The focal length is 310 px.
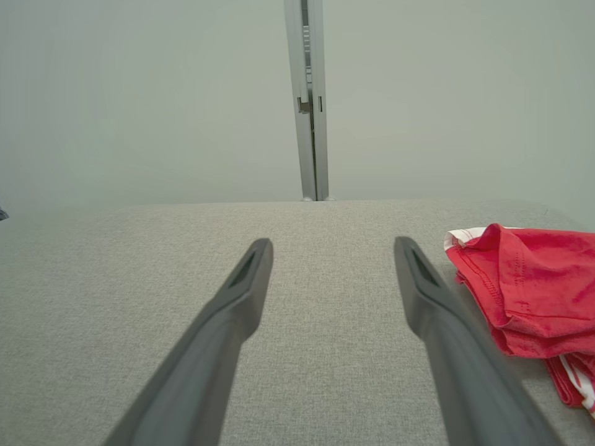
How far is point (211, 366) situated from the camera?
2.64 inches

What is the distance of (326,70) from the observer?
2.246 feet

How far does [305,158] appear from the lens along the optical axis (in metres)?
0.800

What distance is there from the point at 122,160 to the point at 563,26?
3.566 ft

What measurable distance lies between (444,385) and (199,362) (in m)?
0.054

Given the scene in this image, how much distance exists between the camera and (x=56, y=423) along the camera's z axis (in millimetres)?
243

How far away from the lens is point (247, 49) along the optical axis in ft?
2.271

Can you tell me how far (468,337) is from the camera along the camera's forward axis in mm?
66

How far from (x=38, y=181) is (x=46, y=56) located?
0.370m

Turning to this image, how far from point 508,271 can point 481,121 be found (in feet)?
1.897

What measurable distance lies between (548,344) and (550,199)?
724mm

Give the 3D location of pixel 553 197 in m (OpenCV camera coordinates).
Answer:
(0.663, -0.067, 0.731)

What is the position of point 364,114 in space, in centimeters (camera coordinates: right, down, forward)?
(16.1, -25.9, 71.8)

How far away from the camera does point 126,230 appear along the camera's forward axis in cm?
49.2

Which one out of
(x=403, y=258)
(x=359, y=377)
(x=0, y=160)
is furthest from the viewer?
(x=0, y=160)

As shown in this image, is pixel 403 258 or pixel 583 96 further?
pixel 583 96

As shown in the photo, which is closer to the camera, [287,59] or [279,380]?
[279,380]

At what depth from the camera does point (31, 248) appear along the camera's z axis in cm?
47.1

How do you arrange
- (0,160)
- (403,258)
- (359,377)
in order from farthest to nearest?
(0,160) > (359,377) > (403,258)

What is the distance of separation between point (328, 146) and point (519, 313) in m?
0.622

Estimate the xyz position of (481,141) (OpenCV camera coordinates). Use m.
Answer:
(0.442, -0.197, 0.699)

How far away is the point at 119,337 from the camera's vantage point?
303 millimetres

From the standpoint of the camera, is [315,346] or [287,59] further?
[287,59]
